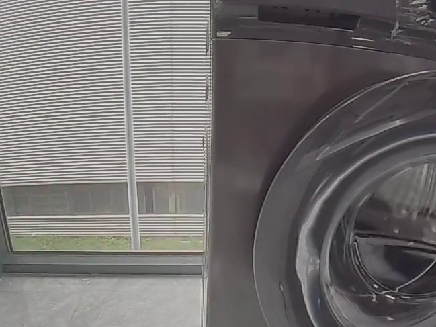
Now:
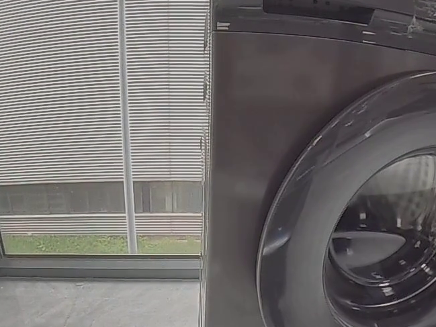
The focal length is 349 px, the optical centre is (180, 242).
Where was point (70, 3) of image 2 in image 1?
[75, 5]
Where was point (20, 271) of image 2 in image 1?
[28, 267]
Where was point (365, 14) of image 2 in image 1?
[352, 21]
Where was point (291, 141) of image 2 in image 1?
[285, 138]
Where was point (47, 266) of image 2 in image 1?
[53, 262]
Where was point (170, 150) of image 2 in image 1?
[174, 148]
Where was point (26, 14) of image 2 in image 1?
[32, 16]
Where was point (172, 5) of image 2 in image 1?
[175, 4]
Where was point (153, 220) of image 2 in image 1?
[156, 220]
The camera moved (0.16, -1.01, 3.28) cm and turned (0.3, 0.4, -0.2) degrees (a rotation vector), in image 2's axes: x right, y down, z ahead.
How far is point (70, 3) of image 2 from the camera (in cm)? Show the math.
Same point in image 1: (75, 5)
Lens distortion: too large to triangulate
Depth by eye: about 92.7 cm
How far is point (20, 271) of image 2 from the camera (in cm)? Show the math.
Same point in image 1: (28, 267)
Lens distortion: too large to triangulate
Depth by eye: about 124.8 cm
